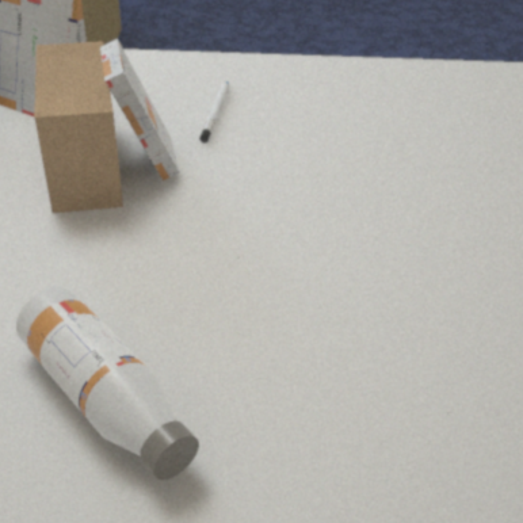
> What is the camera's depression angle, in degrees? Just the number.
38
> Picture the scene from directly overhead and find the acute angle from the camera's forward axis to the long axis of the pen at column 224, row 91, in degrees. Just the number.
6
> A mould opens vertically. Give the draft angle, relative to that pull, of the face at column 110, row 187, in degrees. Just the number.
0
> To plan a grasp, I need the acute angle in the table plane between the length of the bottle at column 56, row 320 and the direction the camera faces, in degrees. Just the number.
42
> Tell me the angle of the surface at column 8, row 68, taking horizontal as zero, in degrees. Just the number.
72
